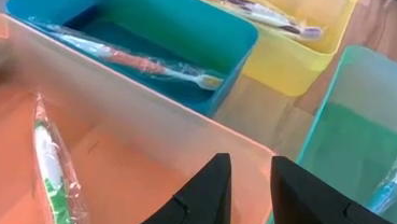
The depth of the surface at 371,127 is 36.3 cm.
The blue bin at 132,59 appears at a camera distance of 33.6 cm.
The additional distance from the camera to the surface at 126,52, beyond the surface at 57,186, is 8.1 cm.
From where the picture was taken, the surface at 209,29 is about 35.2 cm away.
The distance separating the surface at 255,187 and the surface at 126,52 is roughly 17.9 cm.
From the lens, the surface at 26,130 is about 29.2 cm away.
